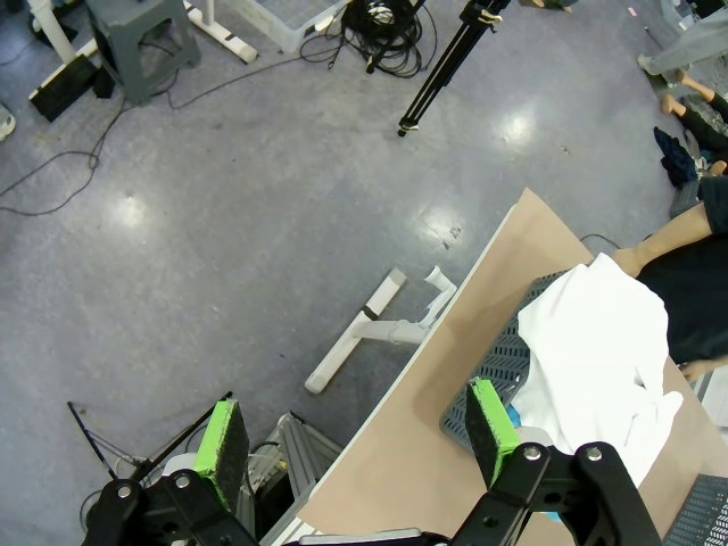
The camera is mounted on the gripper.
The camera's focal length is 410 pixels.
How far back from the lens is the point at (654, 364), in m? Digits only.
0.48
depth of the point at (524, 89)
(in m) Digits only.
1.73
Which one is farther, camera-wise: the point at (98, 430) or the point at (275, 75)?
point at (275, 75)
